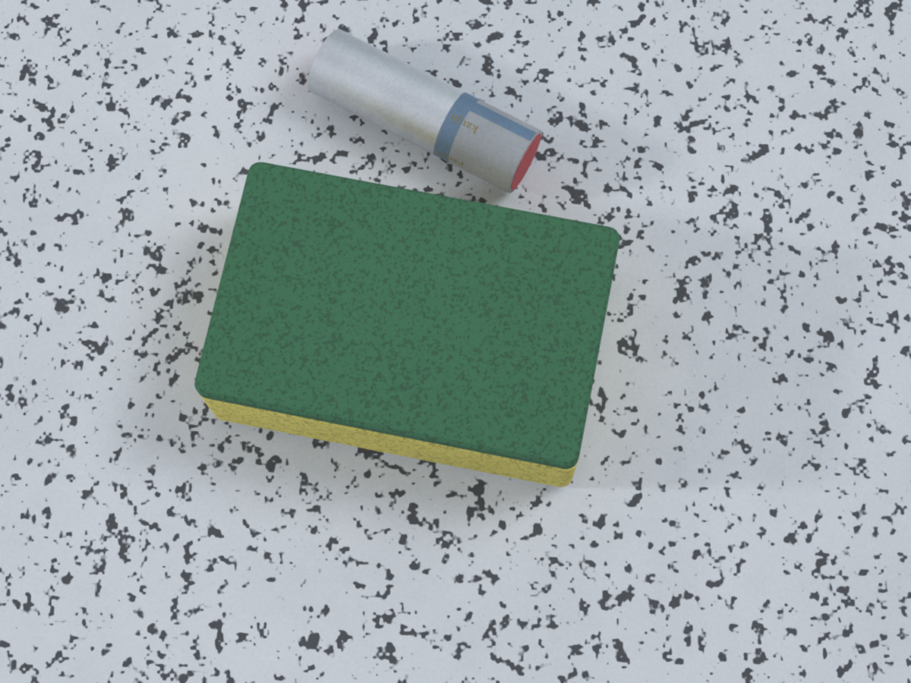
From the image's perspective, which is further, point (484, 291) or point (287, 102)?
point (287, 102)

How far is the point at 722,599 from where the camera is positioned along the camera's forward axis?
0.456 metres

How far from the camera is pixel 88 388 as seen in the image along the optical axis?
0.475 meters

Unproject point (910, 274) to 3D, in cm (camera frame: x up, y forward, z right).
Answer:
(2.0, 48.1, 13.6)

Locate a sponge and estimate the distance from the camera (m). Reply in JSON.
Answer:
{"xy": [409, 323], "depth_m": 0.443}

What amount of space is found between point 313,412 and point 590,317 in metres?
0.080

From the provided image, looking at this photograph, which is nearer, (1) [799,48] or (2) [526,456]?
(2) [526,456]

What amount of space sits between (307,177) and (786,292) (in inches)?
5.77

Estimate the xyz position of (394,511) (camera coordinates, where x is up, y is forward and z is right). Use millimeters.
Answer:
(-49, 464, -18)

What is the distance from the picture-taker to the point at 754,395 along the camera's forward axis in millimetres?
472

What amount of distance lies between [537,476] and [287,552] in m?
0.075

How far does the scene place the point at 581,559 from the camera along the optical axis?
460mm

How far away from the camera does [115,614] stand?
0.458 metres

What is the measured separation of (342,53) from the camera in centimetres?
48.0

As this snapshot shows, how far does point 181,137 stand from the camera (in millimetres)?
496

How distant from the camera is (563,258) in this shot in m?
0.448

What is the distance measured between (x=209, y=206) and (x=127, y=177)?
27mm
